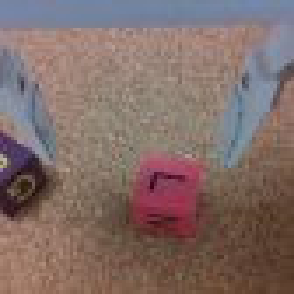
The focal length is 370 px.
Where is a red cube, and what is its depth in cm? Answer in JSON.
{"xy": [166, 194], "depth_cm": 20.5}
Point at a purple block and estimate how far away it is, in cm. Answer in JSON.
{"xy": [22, 176], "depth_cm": 22.7}
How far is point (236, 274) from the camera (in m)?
0.211
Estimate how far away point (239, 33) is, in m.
0.333
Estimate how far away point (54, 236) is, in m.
0.231
